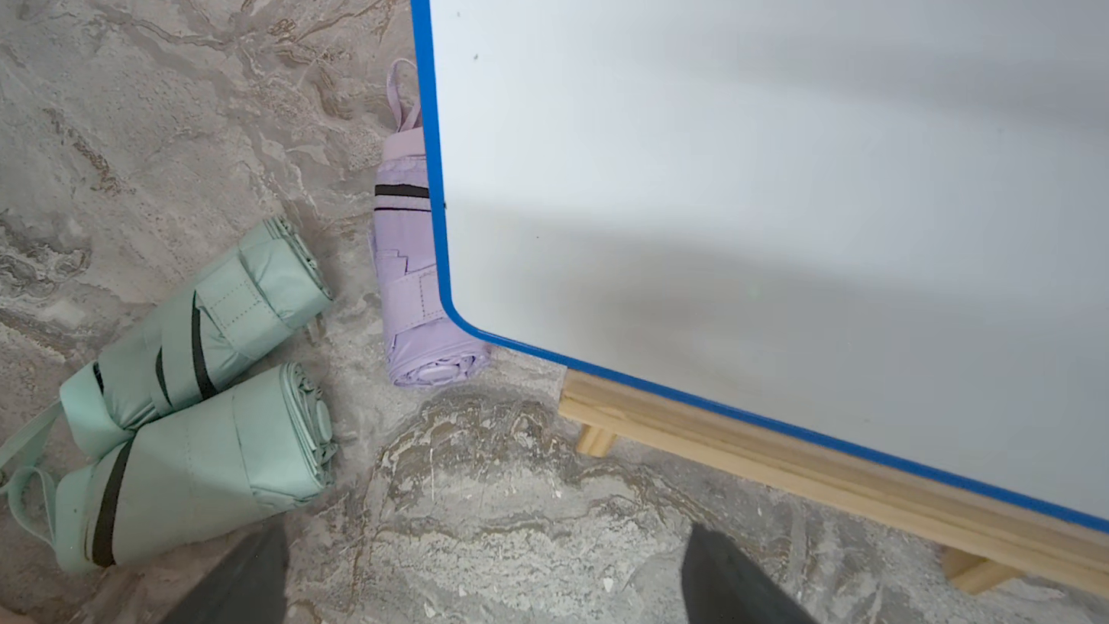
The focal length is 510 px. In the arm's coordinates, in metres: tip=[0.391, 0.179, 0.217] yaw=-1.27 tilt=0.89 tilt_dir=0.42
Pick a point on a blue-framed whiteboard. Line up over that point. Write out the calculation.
Blue-framed whiteboard: pixel (836, 79)
Spot straight below the gripper: (543, 526)
Error right in the image ≈ 0.085 m
Error up in the image ≈ 0.098 m
Image right, in the arm's axes = (cos(yaw), sin(yaw)) = (cos(-1.27), sin(-1.27)) = (0.296, -0.955)
Image up, in the arm's axes = (-sin(yaw), cos(yaw)) = (0.955, 0.296)
Move = error right × image right + error up × image up = 0.085 × (0.296, -0.955) + 0.098 × (0.955, 0.296) = (0.119, -0.052) m
Goal = tip + move = (0.391, 0.179) + (0.119, -0.052) = (0.510, 0.127) m
Length of the move = √(0.119² + (-0.052)²) = 0.130 m
Lined up before the move (within 0.02 m)? 0.130 ≥ 0.02, so no
